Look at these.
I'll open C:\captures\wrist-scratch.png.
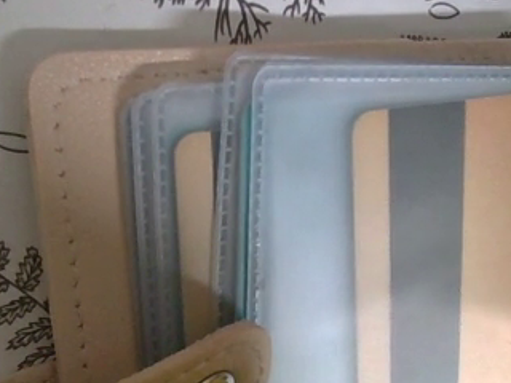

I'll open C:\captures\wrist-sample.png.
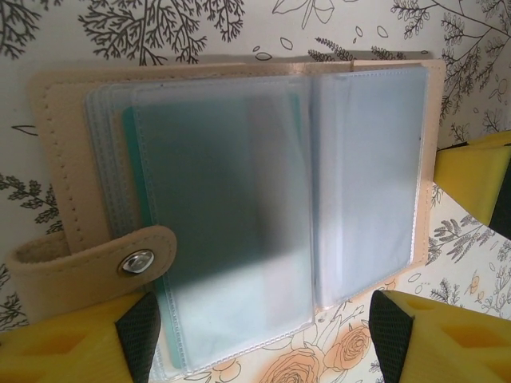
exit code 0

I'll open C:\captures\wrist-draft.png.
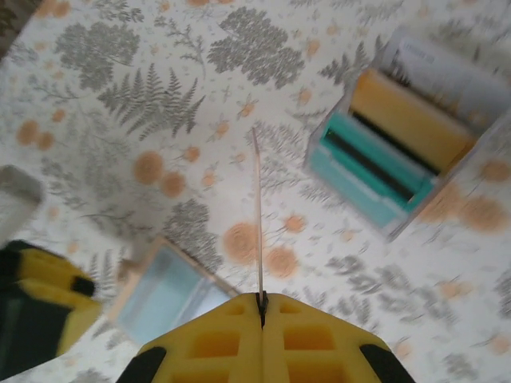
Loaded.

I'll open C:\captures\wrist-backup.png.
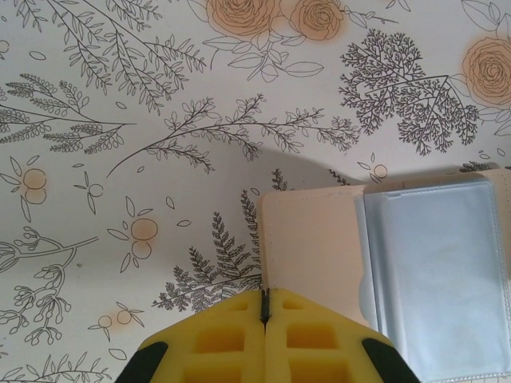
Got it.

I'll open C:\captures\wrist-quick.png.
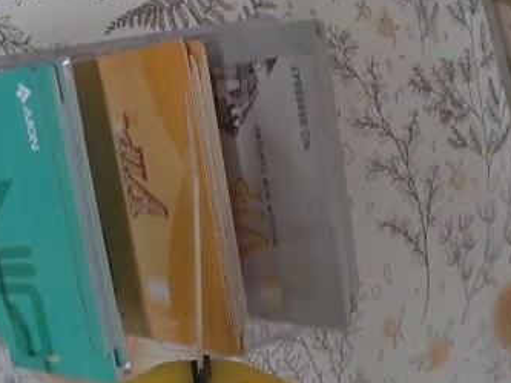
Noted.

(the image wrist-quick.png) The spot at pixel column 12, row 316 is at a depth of 17.5 cm.
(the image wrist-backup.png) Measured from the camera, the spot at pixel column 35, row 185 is 14.9 cm away.
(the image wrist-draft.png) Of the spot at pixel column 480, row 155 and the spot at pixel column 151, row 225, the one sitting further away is the spot at pixel column 151, row 225.
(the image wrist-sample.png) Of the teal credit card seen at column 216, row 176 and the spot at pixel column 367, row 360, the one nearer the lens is the teal credit card seen at column 216, row 176.
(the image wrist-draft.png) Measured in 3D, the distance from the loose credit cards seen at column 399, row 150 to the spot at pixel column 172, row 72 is 28.0 cm.
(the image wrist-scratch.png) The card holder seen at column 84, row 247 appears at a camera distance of 8.0 cm.
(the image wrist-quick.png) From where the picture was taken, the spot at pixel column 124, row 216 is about 18.9 cm away.
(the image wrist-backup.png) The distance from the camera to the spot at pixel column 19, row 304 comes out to 14.6 cm.
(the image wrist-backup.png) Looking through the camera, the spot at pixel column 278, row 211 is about 14.2 cm away.
